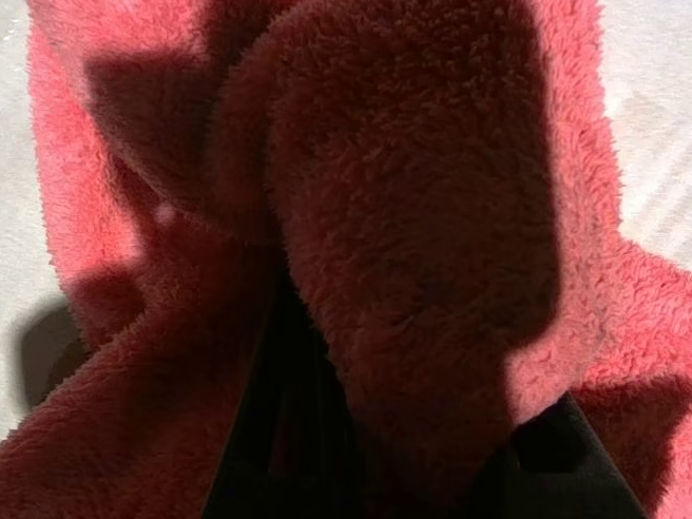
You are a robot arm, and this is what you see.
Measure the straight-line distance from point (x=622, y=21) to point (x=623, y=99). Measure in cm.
1.6 centimeters.

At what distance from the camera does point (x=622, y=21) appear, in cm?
14.5 centimeters.

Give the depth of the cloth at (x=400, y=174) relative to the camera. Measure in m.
0.084 meters.

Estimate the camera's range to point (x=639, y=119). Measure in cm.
15.0 centimeters.

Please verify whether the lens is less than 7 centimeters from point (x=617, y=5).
No.

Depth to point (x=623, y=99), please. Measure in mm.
149 millimeters.

